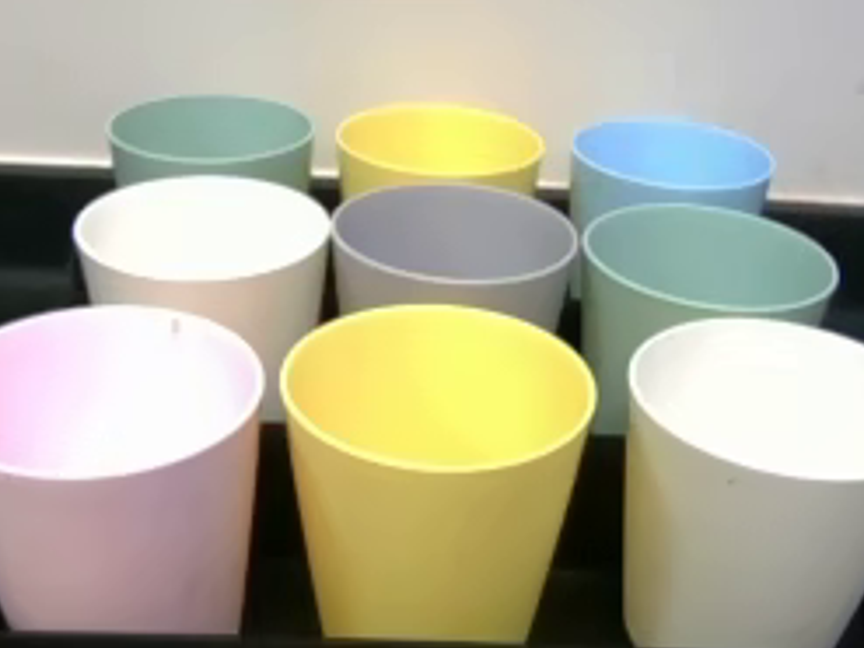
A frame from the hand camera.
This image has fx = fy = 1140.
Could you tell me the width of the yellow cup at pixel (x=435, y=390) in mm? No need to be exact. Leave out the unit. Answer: 66
